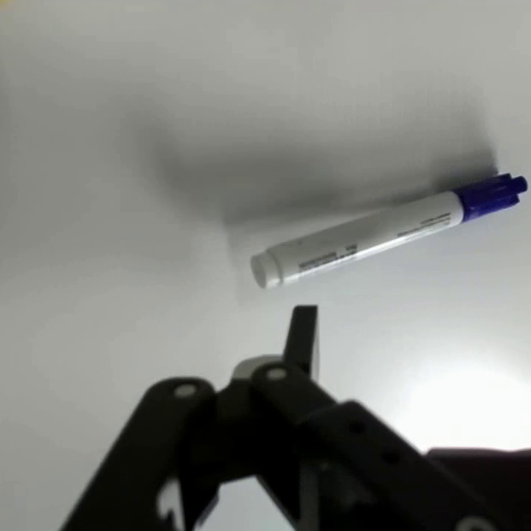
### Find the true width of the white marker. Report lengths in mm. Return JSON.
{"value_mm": 15}

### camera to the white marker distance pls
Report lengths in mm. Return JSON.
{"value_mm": 200}

